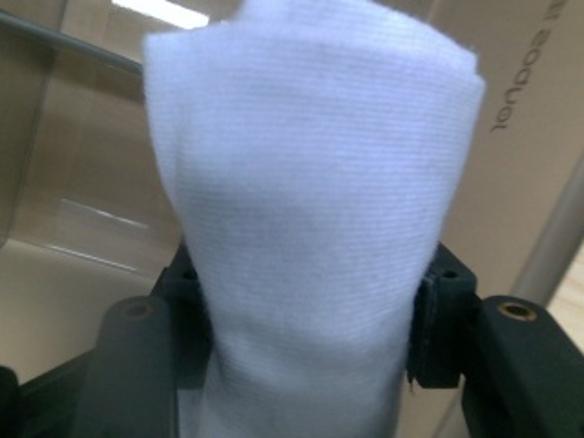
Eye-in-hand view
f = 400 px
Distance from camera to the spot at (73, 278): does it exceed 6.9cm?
Yes.

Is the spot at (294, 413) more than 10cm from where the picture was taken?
No.

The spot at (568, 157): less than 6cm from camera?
No.

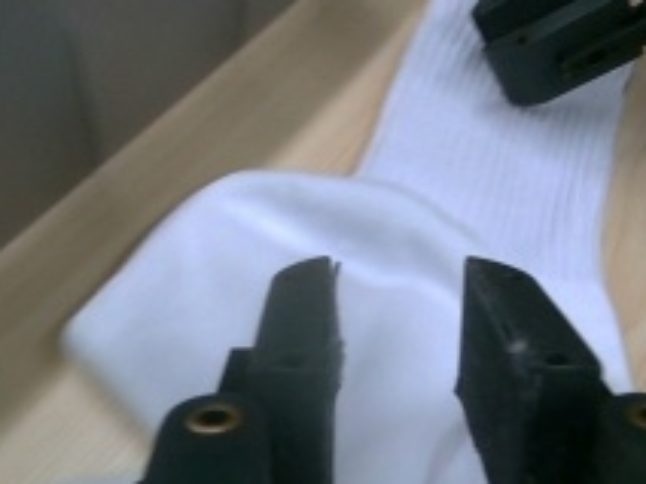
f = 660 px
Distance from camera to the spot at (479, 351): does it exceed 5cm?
Yes.

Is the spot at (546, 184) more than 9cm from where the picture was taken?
Yes.

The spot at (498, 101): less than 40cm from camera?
Yes.

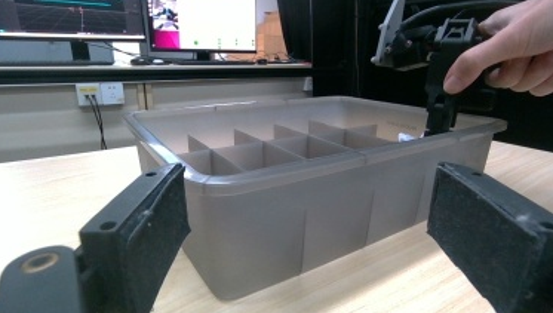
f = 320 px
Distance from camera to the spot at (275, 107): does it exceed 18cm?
Yes.

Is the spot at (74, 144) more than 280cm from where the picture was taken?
No.

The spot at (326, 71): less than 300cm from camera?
Yes.

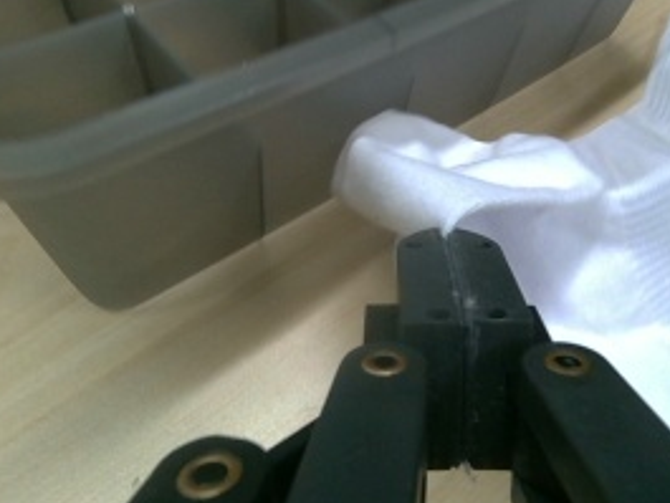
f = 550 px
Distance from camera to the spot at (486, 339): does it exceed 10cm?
No.

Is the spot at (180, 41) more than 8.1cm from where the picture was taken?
Yes.

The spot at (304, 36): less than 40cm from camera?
Yes.

